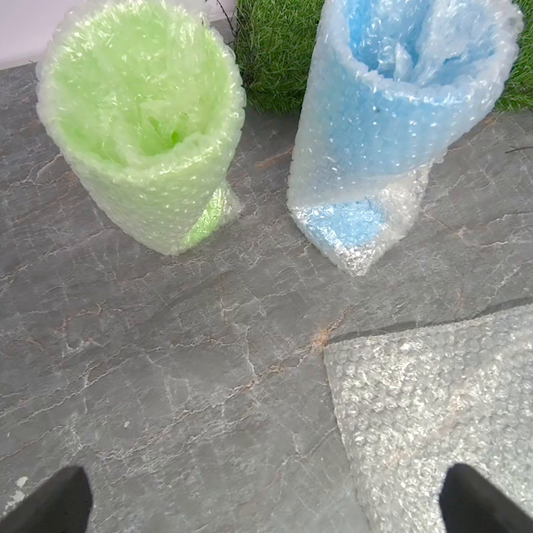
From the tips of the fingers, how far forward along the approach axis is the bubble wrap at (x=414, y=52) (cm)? 16.0 cm or so.
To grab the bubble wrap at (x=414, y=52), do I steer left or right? I'd say right.
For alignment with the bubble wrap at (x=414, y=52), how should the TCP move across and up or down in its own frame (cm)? You'd move 8.4 cm to the right and 10.4 cm up.
